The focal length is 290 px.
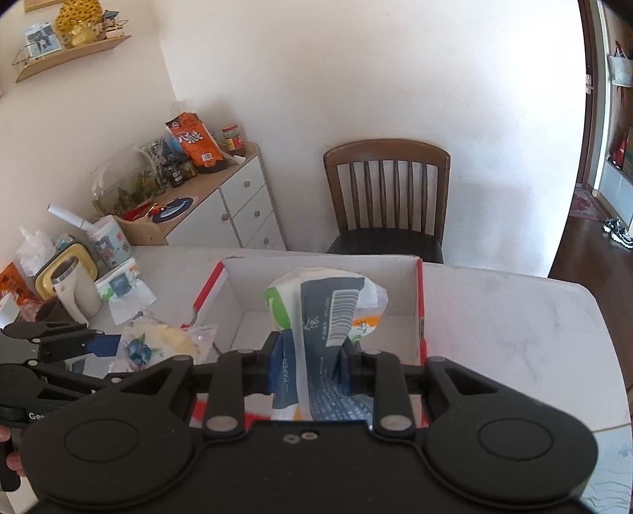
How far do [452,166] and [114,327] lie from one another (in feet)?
3.698

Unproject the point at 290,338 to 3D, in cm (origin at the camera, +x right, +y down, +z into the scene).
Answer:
(-0.9, 3.2, 13.6)

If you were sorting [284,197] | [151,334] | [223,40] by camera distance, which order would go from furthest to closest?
[284,197], [223,40], [151,334]

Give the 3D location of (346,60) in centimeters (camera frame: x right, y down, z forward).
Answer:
(12.1, -69.8, 79.5)

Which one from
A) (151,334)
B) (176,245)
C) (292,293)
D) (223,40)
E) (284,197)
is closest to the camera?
(292,293)

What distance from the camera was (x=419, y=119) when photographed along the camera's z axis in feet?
2.826

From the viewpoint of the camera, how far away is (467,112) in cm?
77.9

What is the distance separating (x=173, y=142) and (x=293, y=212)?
0.611m

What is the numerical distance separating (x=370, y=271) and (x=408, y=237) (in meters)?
0.777

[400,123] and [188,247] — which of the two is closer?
[188,247]

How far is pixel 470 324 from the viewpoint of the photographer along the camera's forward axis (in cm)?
37.2

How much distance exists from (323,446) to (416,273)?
1.050 ft

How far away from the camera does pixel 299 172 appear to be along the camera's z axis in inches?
45.49

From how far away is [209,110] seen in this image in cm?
106.6

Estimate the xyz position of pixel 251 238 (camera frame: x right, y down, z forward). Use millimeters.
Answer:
(-232, -125, 1142)

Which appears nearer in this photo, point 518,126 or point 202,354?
point 202,354

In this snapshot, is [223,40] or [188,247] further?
[223,40]

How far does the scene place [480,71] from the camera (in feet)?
2.181

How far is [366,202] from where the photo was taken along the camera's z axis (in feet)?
3.648

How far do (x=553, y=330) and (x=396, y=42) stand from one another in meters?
0.904

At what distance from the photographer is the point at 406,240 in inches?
42.07

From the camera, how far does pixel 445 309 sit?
1.321ft

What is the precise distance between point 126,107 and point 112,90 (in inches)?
3.80
